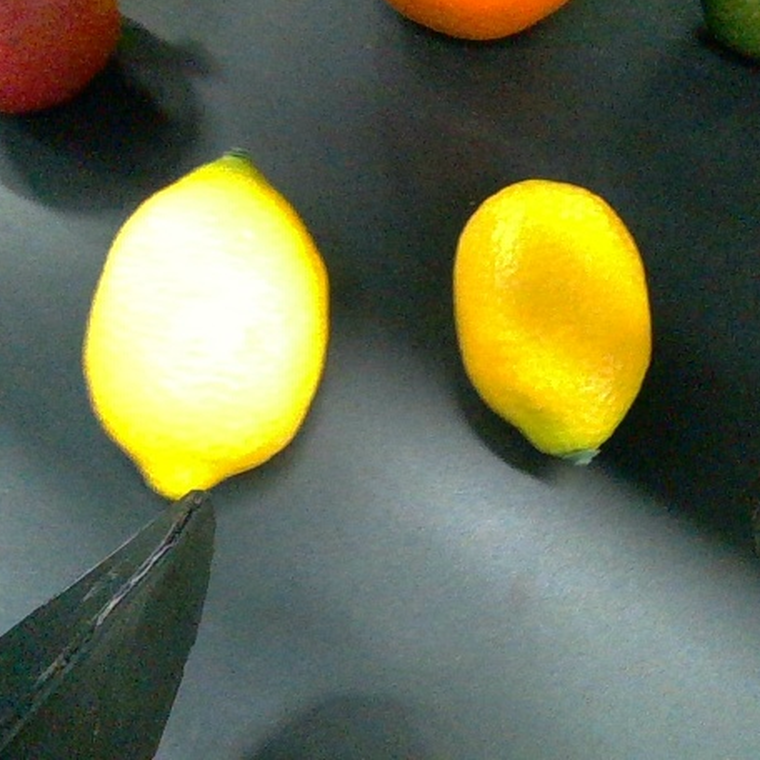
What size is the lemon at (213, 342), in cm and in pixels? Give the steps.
Physical size: about 7.1 cm
Edge pixels: (135, 210), (277, 450)
Apparent size = sqrt((277 - 135)^2 + (450 - 210)^2) = 279 px
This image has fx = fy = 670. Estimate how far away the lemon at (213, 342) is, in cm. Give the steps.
Distance from the camera = focal length * physical size / apparent size = 670 * 7.1 / 279 = 17.1 cm
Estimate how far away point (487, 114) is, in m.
0.246
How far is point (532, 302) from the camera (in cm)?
17.4
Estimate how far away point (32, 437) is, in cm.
20.2
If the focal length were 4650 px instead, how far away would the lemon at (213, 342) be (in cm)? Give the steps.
Distance from the camera = focal length * physical size / apparent size = 4650 * 7.1 / 279 = 118.3 cm
